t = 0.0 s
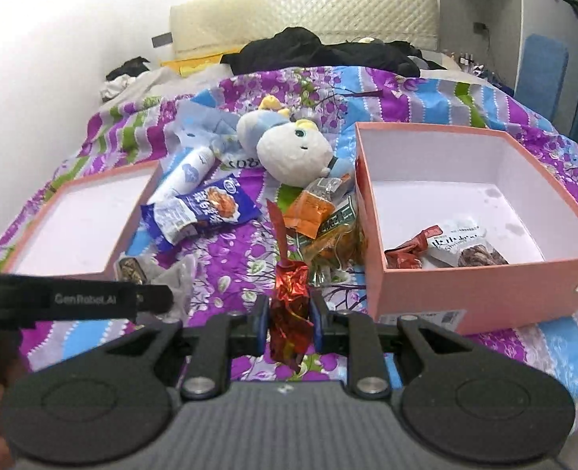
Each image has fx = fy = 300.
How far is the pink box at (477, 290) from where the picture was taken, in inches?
~8.9 in.
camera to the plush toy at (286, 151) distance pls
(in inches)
~17.9 in.
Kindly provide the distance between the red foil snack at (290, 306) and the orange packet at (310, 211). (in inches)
~11.8 in.
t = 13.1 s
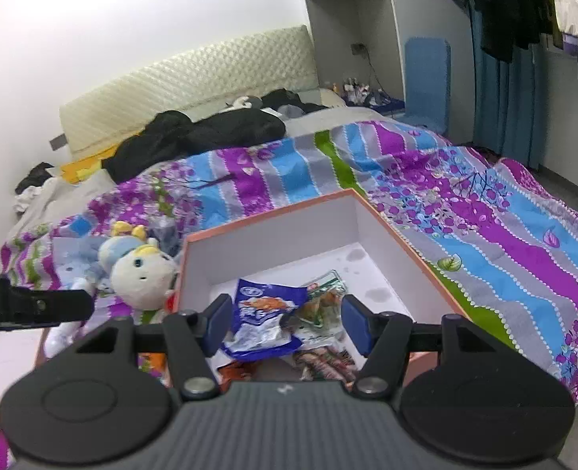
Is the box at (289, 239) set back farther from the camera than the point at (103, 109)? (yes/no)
No.
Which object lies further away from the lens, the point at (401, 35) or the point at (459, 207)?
The point at (401, 35).
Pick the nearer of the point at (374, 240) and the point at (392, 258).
The point at (392, 258).
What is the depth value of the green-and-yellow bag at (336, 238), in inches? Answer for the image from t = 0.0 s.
~13.9 in.
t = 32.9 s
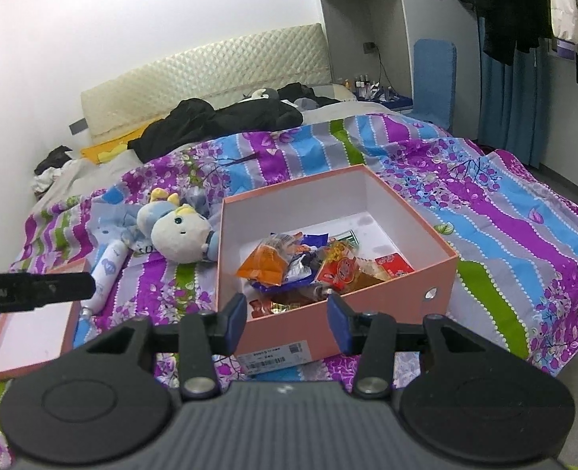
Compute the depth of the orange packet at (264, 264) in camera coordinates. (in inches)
~18.2 in.
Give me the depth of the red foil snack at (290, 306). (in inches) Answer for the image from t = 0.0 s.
~4.8 in.
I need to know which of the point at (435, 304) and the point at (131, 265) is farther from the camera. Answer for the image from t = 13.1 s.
The point at (131, 265).
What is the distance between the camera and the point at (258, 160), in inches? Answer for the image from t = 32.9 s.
~32.8 in.
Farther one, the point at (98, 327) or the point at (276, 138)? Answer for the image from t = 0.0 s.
The point at (276, 138).
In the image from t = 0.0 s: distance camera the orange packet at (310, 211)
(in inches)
~16.3 in.
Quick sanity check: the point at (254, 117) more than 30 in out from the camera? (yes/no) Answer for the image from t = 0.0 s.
No.
